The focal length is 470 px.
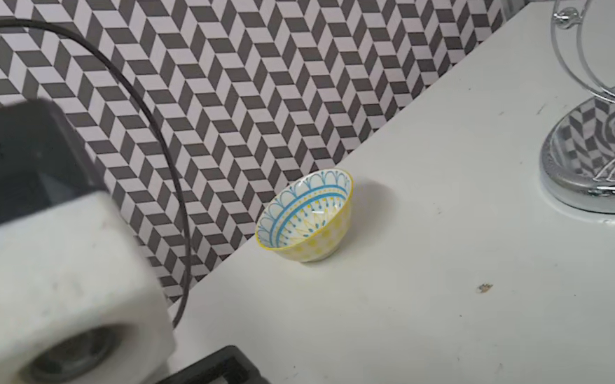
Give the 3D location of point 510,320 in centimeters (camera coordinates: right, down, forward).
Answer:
(14.8, 9.3, 37.6)

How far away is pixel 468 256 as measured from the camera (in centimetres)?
44.6

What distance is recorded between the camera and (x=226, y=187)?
0.663 m

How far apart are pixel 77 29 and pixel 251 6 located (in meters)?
0.212

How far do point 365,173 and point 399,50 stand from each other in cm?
19.9

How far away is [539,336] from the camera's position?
0.357 meters

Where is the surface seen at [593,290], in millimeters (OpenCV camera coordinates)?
(198, 70, 370)

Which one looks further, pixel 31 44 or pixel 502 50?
pixel 502 50

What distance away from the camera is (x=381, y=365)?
15.26 inches

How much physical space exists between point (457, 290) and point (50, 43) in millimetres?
487

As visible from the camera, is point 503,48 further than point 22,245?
Yes

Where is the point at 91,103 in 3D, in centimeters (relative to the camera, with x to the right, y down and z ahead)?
(-26.1, -9.9, 55.8)

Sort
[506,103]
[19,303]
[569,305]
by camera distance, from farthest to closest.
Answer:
1. [506,103]
2. [569,305]
3. [19,303]

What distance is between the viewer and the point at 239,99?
2.119 ft

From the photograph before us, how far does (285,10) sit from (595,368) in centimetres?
50.2

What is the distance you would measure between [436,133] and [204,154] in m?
0.288

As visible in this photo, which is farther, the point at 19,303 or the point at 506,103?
the point at 506,103

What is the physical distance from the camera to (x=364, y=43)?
0.715 meters

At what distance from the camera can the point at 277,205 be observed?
23.44 inches

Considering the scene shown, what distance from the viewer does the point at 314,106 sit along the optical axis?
2.299 feet

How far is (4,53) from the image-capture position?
1.640ft

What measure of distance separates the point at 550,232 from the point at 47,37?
530mm

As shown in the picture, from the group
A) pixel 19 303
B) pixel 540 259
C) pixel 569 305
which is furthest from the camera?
pixel 540 259
